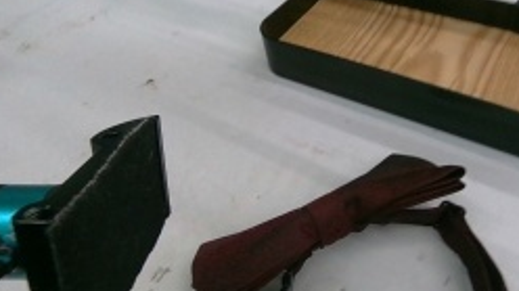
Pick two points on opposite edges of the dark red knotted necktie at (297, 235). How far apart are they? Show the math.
Real span ≈ 10.7 cm
Endpoints: (197, 288), (432, 164)
Apparent span = √((432 - 197)² + (288 - 164)²) = 266 px
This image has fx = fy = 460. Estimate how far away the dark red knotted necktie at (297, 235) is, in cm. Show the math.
Distance from the camera = focal length · real span / apparent span = 460 · 10.7 / 266 = 18.5 cm
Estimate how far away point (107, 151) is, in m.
0.076
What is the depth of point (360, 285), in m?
0.196
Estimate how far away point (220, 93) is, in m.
0.295
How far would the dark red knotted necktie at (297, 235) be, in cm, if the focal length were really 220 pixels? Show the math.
Distance from the camera = focal length · real span / apparent span = 220 · 10.7 / 266 = 8.8 cm
